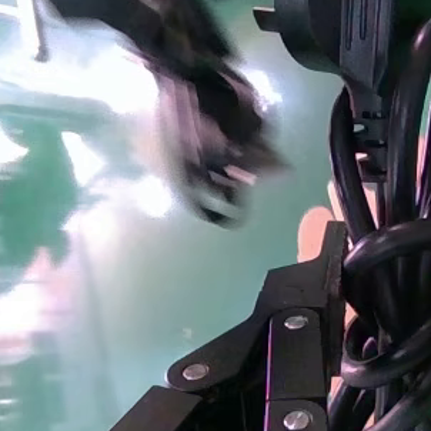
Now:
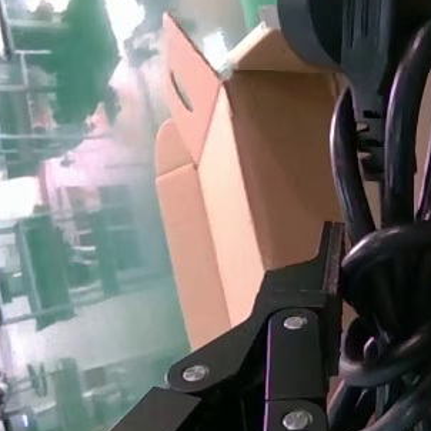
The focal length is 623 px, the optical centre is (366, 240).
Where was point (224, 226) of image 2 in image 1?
hidden
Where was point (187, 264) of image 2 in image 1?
hidden
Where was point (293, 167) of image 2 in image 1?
out of view
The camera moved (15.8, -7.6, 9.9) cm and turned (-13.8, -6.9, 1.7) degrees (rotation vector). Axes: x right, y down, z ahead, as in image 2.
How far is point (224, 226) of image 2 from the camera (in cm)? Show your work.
In image 1: hidden, so can't triangulate
Estimated depth ≈ 40.6 cm
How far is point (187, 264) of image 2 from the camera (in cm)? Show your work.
In image 1: hidden, so can't triangulate
Estimated depth ≈ 45.7 cm
